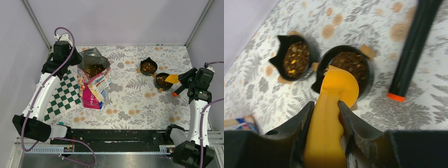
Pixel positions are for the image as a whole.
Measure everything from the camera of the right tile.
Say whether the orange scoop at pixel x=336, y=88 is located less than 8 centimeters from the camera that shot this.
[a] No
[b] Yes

[a]

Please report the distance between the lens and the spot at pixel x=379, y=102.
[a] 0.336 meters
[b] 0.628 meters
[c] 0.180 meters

[a]

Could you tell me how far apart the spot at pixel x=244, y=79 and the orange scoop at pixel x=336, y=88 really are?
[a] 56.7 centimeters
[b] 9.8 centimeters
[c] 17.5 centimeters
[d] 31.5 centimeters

[a]

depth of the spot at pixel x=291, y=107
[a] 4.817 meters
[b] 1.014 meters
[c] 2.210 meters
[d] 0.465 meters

[d]

